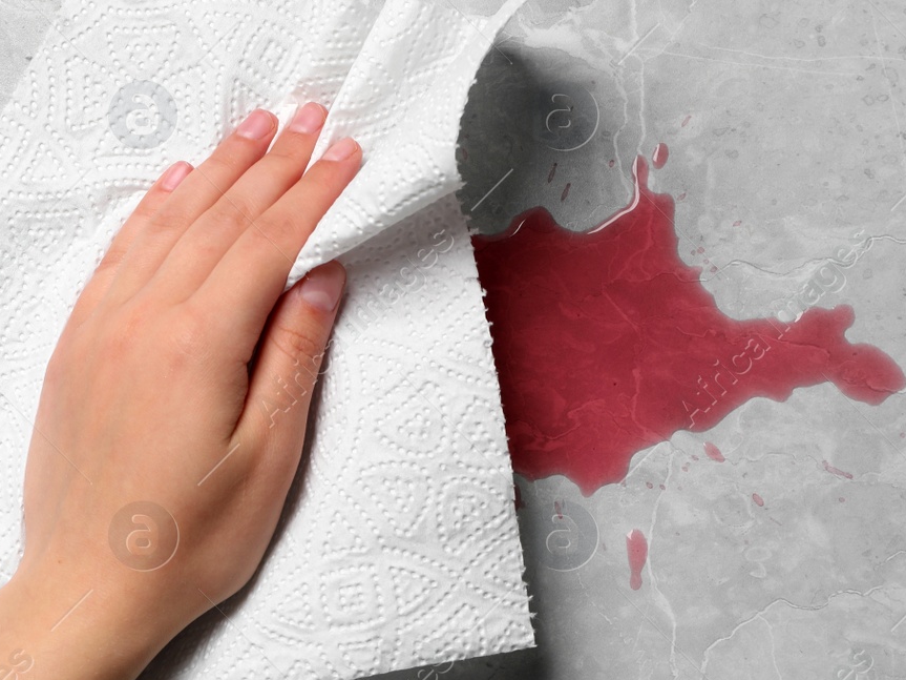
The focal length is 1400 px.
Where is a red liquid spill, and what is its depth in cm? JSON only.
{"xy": [639, 343], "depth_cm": 48.6}
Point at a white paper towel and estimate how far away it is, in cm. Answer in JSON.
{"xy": [37, 250], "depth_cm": 46.8}
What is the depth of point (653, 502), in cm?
48.5
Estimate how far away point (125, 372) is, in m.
0.447
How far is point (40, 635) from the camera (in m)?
0.441
